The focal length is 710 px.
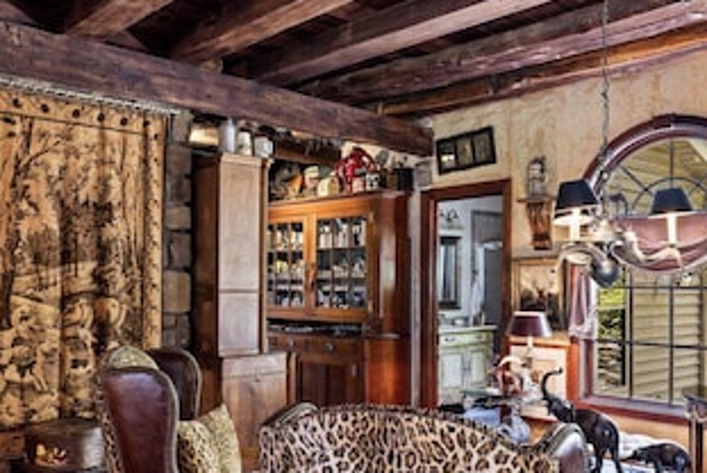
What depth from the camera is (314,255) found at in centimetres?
678

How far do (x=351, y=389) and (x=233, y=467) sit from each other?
3104mm

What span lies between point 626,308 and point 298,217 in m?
3.23

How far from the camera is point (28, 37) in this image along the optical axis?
3640mm

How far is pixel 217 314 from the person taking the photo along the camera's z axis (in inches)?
181

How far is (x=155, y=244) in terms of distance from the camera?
447 centimetres

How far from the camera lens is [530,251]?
5.28 metres

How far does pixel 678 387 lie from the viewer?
4747 mm

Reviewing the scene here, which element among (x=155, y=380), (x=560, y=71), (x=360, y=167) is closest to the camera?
(x=155, y=380)

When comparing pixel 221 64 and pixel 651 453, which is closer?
pixel 651 453

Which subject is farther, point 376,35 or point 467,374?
point 467,374

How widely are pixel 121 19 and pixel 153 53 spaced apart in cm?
88

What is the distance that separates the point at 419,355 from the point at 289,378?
1.37 metres

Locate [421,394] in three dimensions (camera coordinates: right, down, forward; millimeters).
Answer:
(584, 1348, 5963)

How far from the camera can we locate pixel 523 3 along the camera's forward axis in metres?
3.45

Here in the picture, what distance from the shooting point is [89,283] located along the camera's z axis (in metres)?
4.21

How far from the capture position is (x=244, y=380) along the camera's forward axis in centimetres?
476

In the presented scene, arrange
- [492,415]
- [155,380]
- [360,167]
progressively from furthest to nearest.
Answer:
[360,167] > [492,415] > [155,380]

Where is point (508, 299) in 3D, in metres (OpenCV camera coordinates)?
(1.21, 0.49, 5.49)

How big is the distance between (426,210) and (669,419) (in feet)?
8.30

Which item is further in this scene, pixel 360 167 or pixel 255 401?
pixel 360 167

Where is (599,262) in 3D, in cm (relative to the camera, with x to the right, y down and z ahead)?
(117, 13, 336)

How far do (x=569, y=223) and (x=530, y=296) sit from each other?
201cm
